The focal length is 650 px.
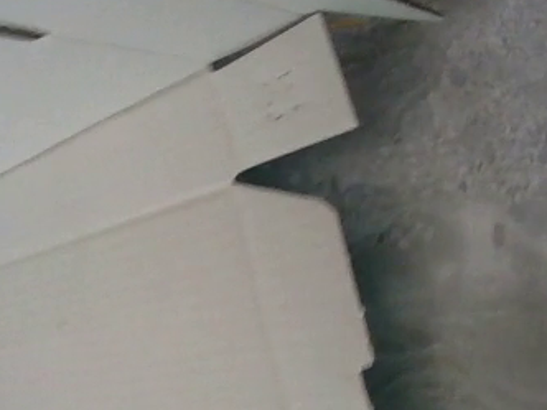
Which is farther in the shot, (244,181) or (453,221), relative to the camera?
(244,181)

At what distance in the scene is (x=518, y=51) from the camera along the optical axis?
138 millimetres

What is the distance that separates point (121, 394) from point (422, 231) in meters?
0.111

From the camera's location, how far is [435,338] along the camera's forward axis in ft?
0.494

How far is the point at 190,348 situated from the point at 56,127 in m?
0.075

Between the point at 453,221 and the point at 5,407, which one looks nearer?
the point at 453,221

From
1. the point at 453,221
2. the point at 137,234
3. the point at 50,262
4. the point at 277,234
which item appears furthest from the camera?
the point at 50,262

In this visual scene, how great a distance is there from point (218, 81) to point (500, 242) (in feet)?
0.252

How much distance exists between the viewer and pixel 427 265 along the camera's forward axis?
0.493 feet

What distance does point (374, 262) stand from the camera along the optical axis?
15.7 cm

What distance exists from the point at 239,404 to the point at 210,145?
0.238 feet

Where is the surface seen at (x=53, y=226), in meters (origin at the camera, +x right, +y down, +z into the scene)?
(-0.073, 0.007, 0.209)

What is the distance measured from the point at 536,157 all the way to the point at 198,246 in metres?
0.090

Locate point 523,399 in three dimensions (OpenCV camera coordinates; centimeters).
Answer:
(5.5, 4.3, 14.2)

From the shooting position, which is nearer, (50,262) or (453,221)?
(453,221)

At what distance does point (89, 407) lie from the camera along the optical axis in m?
0.208

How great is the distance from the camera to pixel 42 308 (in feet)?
0.707

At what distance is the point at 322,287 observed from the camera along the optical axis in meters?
0.162

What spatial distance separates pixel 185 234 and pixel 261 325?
0.111 ft

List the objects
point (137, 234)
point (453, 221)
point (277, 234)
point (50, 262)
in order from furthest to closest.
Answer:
point (50, 262) > point (137, 234) > point (277, 234) > point (453, 221)

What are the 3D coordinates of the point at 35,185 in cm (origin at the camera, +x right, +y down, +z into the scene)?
(-8.0, -0.7, 21.1)

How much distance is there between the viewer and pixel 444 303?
14.9 cm

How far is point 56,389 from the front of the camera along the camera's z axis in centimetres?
21.5
